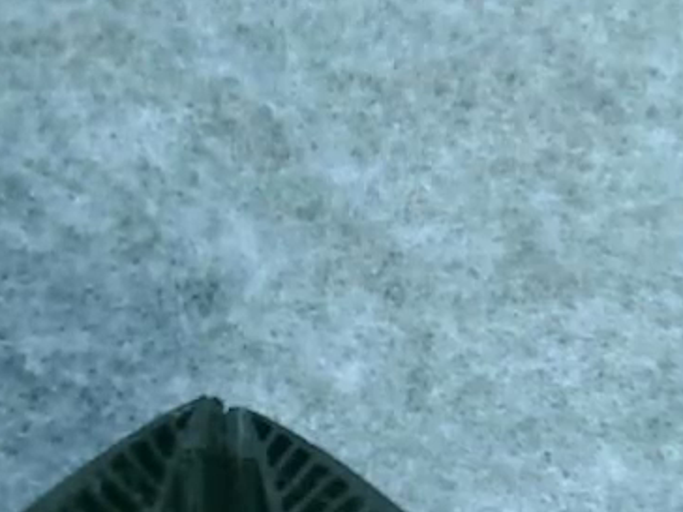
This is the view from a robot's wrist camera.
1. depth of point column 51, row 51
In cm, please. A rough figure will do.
13 cm
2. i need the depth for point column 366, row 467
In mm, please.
136 mm
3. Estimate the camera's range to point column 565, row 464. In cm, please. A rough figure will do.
14 cm
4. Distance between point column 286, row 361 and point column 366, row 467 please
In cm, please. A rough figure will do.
2 cm
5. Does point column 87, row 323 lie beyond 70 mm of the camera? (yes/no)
Yes
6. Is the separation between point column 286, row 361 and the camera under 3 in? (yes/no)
No
